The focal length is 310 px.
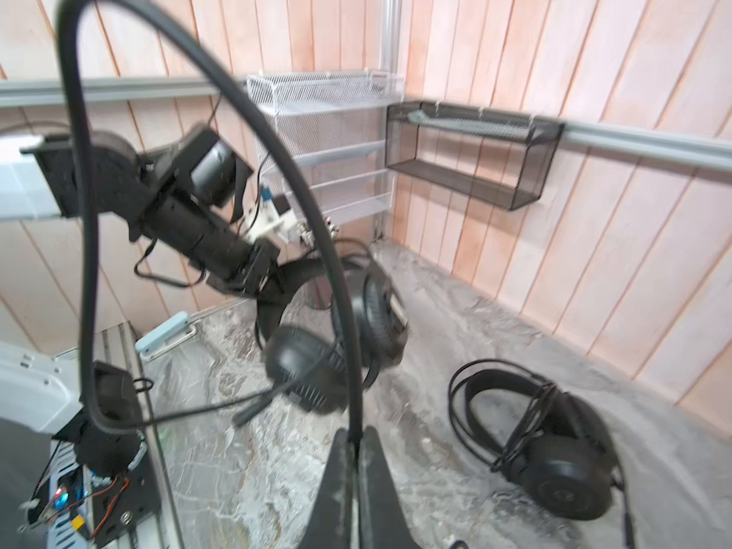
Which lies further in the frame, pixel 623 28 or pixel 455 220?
pixel 455 220

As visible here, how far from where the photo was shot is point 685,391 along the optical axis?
565 millimetres

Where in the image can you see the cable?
(91, 229)

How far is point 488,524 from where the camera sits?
1.335ft

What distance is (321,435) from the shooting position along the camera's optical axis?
0.49 metres

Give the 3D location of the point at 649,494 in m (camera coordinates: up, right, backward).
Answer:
(-0.281, 0.388, -0.445)

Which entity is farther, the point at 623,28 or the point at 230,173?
the point at 623,28

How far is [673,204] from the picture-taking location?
50.5 centimetres

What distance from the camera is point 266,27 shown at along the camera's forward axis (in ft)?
1.98

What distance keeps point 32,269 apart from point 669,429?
3.653ft

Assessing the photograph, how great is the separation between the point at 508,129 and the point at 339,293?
0.56 metres

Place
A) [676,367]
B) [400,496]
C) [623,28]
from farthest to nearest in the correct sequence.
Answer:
[676,367] → [623,28] → [400,496]

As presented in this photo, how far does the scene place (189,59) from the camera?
65mm

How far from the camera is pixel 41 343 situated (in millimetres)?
584

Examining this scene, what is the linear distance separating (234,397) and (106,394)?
0.19 m

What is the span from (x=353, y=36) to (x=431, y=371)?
73.2 cm

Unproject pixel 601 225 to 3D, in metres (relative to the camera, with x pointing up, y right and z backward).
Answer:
(0.085, 0.433, -0.585)

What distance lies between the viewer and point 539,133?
501 millimetres
